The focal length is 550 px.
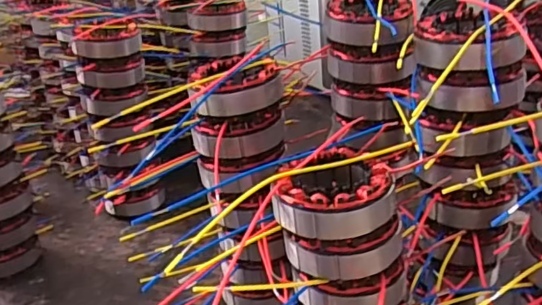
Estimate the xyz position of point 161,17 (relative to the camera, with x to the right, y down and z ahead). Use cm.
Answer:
(-16.8, -20.7, 84.4)

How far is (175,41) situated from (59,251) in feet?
1.170

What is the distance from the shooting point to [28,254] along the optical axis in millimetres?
708

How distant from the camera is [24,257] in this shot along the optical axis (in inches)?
27.71

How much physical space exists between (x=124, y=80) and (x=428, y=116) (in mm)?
414

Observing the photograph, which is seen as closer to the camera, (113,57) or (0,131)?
(0,131)

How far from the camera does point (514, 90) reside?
45.3 centimetres

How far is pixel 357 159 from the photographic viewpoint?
1.361 ft

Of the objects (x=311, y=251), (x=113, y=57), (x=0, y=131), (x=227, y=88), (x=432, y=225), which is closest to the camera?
(x=311, y=251)

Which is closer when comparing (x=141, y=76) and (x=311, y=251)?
(x=311, y=251)

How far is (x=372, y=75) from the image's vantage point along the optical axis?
0.539m

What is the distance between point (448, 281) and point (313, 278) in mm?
182

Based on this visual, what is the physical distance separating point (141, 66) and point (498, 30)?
46.3 centimetres

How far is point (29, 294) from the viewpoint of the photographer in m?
0.649

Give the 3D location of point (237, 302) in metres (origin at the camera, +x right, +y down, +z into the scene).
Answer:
(-0.036, 0.162, 0.595)

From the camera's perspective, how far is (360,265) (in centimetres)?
39.4

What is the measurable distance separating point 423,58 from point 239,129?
0.169 meters

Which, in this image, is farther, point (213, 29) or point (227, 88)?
point (213, 29)

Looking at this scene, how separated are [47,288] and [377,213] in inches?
17.99

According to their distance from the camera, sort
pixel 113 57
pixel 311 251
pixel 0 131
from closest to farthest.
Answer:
pixel 311 251
pixel 0 131
pixel 113 57

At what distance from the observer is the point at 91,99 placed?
0.714 m

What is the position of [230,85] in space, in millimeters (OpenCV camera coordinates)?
(-35, -58, 475)

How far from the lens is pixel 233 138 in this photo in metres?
0.491
